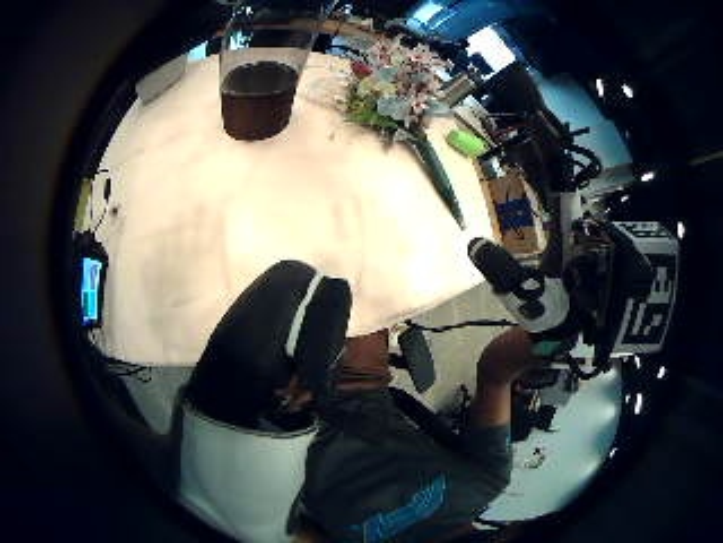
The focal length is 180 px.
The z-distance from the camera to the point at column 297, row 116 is 0.25 metres.
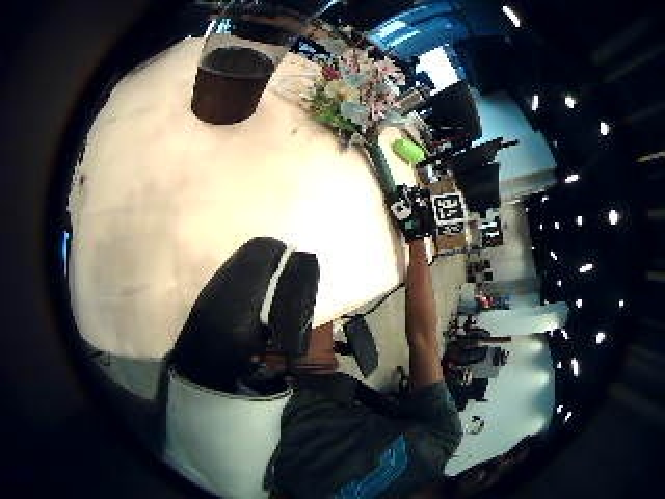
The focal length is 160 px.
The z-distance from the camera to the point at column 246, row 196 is 0.20 metres.
